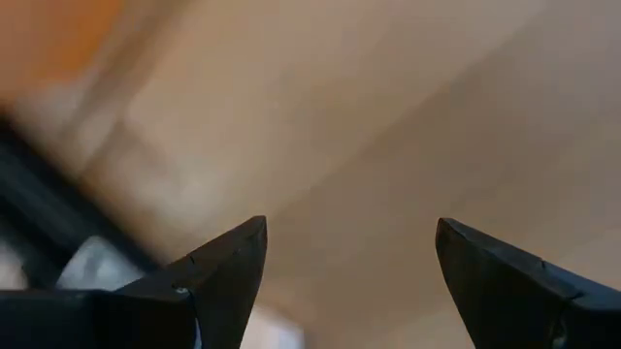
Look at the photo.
What's the z-distance of the spot at pixel column 521, row 194 from the camera? Reply in plain English.
Answer: The distance from the camera to the spot at pixel column 521, row 194 is 0.136 m.
the spot at pixel column 285, row 329 vs the spot at pixel column 99, row 128, which is further away
Reply in plain English.
Answer: Of the spot at pixel column 285, row 329 and the spot at pixel column 99, row 128, the one sitting further away is the spot at pixel column 285, row 329.
At what distance from the camera does the spot at pixel column 480, row 305 appear? Reply in plain English.
Answer: The spot at pixel column 480, row 305 sits 0.077 m from the camera.
Quick one: depth of the spot at pixel column 237, row 152? Reply in plain English.
Answer: By my estimate, the spot at pixel column 237, row 152 is 0.157 m from the camera.
Along the viewing direction, how far away is the spot at pixel column 86, row 60? Reply in plain English.
Answer: By my estimate, the spot at pixel column 86, row 60 is 0.154 m from the camera.
distance camera the spot at pixel column 66, row 116
Reply in plain English.
Answer: The distance from the camera to the spot at pixel column 66, row 116 is 0.170 m.
